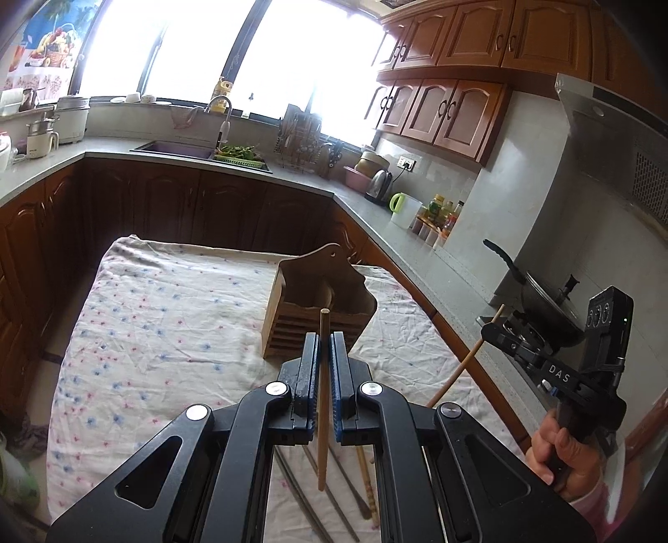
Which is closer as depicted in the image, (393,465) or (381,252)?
(393,465)

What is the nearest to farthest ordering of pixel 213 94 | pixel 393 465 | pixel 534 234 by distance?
pixel 393 465 → pixel 534 234 → pixel 213 94

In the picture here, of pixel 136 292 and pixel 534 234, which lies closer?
pixel 136 292

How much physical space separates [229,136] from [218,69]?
604 mm

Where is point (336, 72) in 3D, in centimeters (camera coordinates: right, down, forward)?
(12.3, -158.9, 158.0)

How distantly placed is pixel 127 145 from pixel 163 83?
68.6cm

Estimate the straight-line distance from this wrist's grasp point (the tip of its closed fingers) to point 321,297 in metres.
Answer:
0.25

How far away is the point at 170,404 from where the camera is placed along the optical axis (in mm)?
255

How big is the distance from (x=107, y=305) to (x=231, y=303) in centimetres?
23.7

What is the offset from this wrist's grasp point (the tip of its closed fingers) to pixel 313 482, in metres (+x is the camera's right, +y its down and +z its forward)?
(-0.009, 0.219, 0.109)

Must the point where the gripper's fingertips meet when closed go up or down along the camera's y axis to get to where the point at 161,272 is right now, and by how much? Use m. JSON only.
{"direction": "up", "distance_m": 0.037}

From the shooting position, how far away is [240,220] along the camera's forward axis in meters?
1.32

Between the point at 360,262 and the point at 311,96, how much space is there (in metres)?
1.41

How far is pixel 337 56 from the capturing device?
1.49m

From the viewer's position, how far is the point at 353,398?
2.98 inches

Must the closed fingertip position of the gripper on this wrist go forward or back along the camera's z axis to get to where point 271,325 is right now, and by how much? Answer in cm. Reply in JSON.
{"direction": "forward", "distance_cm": 22.4}

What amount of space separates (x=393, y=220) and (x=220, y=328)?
3.590ft

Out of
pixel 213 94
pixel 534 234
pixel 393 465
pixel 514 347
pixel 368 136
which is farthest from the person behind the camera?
pixel 368 136

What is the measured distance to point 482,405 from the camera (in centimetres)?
43.0

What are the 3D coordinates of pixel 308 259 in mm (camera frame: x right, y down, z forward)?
(-18, -22, 379)

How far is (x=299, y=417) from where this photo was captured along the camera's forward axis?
0.07m

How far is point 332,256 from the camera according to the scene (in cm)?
38.6

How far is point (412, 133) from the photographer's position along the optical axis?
1219mm

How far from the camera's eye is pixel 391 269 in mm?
899

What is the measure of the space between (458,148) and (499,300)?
677 millimetres

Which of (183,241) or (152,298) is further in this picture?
(183,241)

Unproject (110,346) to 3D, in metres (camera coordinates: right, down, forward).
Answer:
(-0.308, 0.106, 0.273)
